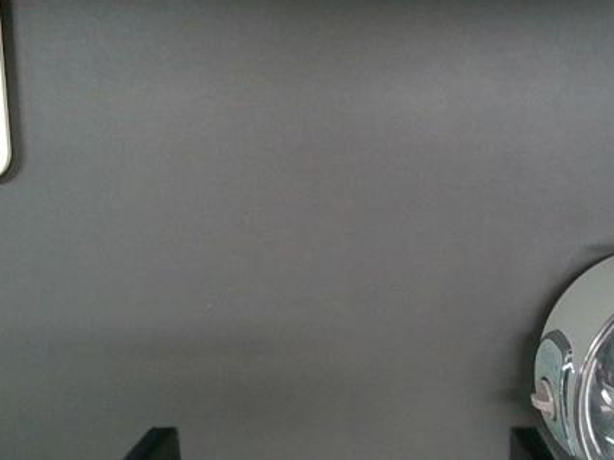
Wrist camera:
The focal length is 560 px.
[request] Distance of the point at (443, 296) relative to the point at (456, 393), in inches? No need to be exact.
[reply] That's roughly 4 inches.
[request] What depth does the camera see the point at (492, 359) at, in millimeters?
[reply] I'd say 602 millimeters.
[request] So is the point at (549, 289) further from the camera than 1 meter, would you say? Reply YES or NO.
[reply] NO
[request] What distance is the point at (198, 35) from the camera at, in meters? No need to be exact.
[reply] Somewhere near 0.61 meters.
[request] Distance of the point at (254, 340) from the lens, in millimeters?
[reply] I'd estimate 634 millimeters.
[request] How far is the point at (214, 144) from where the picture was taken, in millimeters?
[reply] The depth is 616 millimeters.
